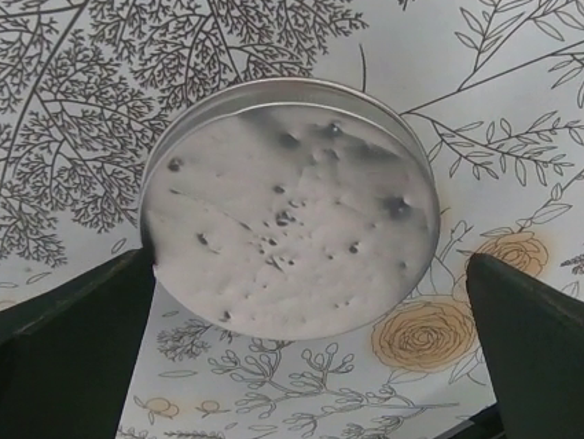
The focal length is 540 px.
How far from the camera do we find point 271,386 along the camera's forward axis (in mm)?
212

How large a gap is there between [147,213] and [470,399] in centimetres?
15.3

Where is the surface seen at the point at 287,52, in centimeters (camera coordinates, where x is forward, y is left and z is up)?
(13.1, 0.1, 4.1)

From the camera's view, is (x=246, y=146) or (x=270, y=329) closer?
(x=246, y=146)

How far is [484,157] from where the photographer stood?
0.150 m

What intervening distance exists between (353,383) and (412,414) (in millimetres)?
34

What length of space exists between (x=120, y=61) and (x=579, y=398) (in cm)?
12.1

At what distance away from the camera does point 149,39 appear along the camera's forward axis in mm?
129

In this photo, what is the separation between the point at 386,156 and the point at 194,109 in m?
0.050

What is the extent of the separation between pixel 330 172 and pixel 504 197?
58mm

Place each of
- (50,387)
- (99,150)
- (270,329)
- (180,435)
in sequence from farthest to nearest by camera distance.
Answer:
(180,435) > (270,329) > (99,150) > (50,387)

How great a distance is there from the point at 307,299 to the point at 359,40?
76 millimetres

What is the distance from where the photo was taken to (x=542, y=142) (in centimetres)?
14.7

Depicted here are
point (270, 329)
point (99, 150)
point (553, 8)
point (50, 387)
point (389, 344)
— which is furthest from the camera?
point (389, 344)

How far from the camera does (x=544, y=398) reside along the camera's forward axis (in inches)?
3.96

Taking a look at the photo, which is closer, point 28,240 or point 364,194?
point 364,194

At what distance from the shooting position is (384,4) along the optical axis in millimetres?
124

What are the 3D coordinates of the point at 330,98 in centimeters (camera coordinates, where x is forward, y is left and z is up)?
(13.2, -1.0, 3.0)

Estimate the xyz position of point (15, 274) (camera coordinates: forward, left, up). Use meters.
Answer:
(0.175, 0.088, -0.017)

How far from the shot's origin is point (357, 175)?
0.451 ft

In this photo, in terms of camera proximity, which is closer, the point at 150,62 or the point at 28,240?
the point at 150,62

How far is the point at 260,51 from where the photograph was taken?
0.131 metres

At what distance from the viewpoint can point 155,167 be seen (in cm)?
14.0
